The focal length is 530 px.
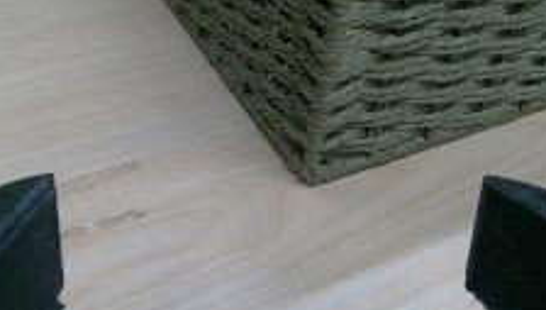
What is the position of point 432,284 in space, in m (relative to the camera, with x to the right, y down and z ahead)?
(0.058, 0.048, 0.200)

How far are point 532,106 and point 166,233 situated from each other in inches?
7.36

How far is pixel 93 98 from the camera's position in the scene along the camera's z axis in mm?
260

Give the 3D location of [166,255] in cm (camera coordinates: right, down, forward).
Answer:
(-4.1, 3.8, 19.9)

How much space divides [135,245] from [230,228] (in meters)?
0.038

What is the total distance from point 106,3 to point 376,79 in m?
0.196

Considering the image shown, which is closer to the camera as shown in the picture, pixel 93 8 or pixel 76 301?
pixel 76 301

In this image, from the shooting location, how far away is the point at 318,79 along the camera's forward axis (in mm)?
198

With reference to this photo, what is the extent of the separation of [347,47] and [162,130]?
9.9 centimetres

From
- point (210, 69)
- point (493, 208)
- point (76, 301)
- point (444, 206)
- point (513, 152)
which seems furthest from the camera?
point (210, 69)

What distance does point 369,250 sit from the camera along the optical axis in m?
0.208

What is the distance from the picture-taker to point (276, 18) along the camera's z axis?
0.214 m

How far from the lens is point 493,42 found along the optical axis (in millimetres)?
229

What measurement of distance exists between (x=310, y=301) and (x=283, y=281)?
0.040 feet

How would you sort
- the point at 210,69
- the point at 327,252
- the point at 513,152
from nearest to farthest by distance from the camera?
the point at 327,252 → the point at 513,152 → the point at 210,69

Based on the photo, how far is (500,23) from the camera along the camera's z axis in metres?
0.223

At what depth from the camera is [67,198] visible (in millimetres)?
214

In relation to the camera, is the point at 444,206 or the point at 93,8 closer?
the point at 444,206

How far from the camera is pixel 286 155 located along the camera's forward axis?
0.769ft

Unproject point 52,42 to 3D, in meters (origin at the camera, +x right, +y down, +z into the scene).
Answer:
(-0.126, -0.064, 0.291)

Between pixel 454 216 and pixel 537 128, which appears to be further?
pixel 537 128

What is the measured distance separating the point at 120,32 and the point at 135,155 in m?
0.102

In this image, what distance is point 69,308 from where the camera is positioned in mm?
179
